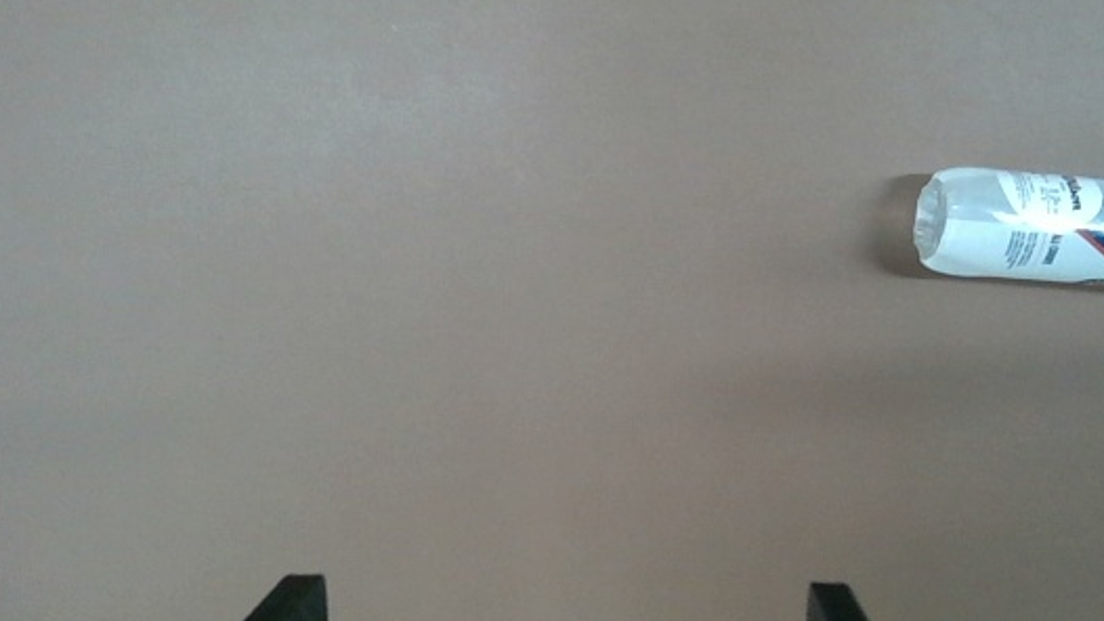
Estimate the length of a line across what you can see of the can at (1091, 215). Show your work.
True size ≈ 6.9 cm
Endpoints: (1086, 281), (1094, 178)
Size in pixels = sqrt((1094 - 1086)^2 + (281 - 178)^2) = 103 px
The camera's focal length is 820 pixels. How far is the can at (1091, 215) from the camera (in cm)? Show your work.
Depth = focal length * true size / size in pixels = 820 * 6.9 / 103 = 54.9 cm
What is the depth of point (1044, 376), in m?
0.62
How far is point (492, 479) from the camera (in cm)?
64.7
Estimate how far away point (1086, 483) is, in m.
0.64
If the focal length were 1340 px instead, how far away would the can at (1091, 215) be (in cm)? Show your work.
Depth = focal length * true size / size in pixels = 1340 * 6.9 / 103 = 89.8 cm
